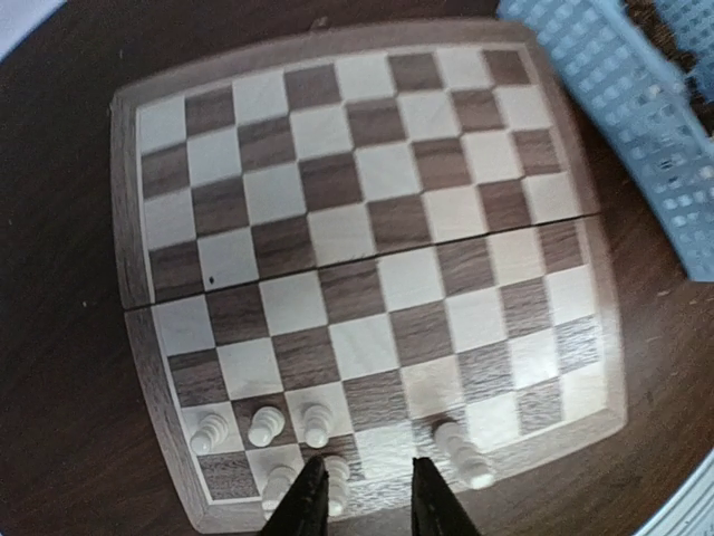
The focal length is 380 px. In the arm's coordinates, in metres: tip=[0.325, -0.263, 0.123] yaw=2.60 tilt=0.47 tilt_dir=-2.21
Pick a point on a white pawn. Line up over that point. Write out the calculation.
White pawn: pixel (269, 419)
Spot straight below the gripper: (362, 390)
Offset right in the picture ≈ -0.047 m
Offset up in the picture ≈ -0.014 m
Picture right, in the arm's axes = (cos(yaw), sin(yaw)) = (cos(2.60), sin(2.60)) = (-0.857, 0.516)
Picture up, in the arm's axes = (-sin(yaw), cos(yaw)) = (-0.516, -0.857)
Move = offset right × picture right + offset up × picture up = -0.047 × (-0.857, 0.516) + (-0.014) × (-0.516, -0.857) = (0.048, -0.012) m
New position = tip + move = (0.325, -0.263) + (0.048, -0.012) = (0.373, -0.275) m
Distance to move = √(0.048² + (-0.012)²) = 0.049 m
Lined up already (within 0.02 m)? 0.049 ≥ 0.02, so no
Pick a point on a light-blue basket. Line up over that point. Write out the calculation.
Light-blue basket: pixel (623, 83)
Spot straight below the gripper: (362, 390)
Offset right in the picture ≈ 0.161 m
Offset up in the picture ≈ 0.179 m
Picture right, in the arm's axes = (cos(yaw), sin(yaw)) = (cos(2.60), sin(2.60)) = (-0.857, 0.516)
Picture up, in the arm's axes = (-sin(yaw), cos(yaw)) = (-0.516, -0.857)
Move = offset right × picture right + offset up × picture up = 0.161 × (-0.857, 0.516) + 0.179 × (-0.516, -0.857) = (-0.230, -0.070) m
New position = tip + move = (0.325, -0.263) + (-0.230, -0.070) = (0.095, -0.333) m
Distance to move = √((-0.230)² + (-0.070)²) = 0.240 m
Lined up already (within 0.02 m)? 0.240 ≥ 0.02, so no
